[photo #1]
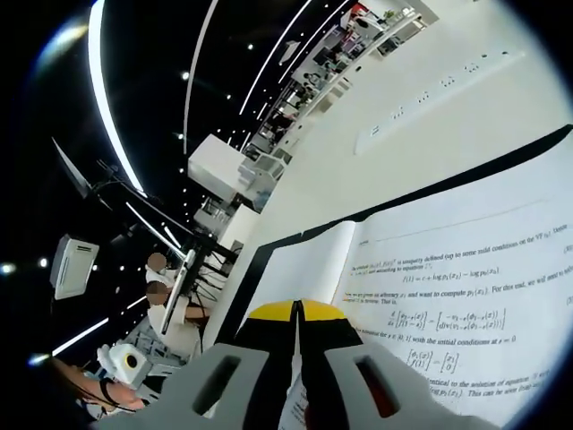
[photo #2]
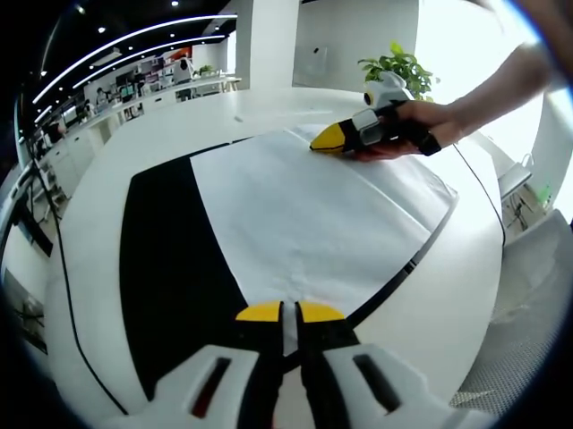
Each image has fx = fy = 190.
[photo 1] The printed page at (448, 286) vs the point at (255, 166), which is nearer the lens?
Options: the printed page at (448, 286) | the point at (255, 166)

the printed page at (448, 286)

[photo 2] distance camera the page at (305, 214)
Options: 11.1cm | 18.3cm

18.3cm

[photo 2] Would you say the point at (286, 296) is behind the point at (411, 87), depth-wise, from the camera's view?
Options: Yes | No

No

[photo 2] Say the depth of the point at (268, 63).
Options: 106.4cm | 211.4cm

211.4cm

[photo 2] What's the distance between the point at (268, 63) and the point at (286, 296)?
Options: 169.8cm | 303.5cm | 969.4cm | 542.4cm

303.5cm

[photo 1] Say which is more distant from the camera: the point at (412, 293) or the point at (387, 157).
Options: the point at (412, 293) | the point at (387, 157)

the point at (387, 157)

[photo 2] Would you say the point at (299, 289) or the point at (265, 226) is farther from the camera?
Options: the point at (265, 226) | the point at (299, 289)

the point at (265, 226)

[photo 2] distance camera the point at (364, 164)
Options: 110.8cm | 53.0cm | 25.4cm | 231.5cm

25.4cm

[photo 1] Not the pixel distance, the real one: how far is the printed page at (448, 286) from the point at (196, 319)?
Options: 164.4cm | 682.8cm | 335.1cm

164.4cm

